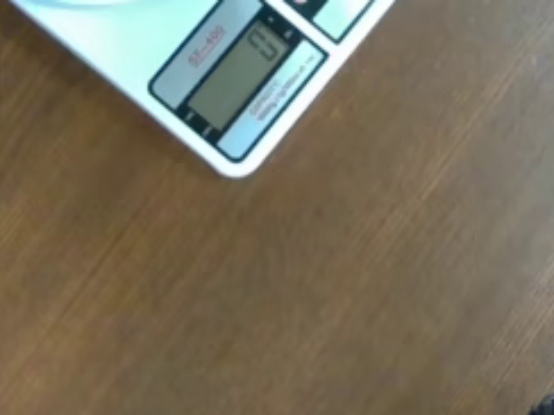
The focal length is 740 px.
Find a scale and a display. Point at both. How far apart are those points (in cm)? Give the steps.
Scale: at (221, 21), depth ≈ 34.1 cm
Display: at (257, 55), depth ≈ 34.1 cm
Offset across the image ≈ 2.3 cm
Depth offset = 34.1 - 34.1 = 0.0 cm
Distance = √(offset across the image² + depth offset²) = √(2.3² + 0.0²) = 2.3 cm
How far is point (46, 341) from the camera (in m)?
0.344
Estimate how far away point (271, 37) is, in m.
0.342
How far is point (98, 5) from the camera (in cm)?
33.9
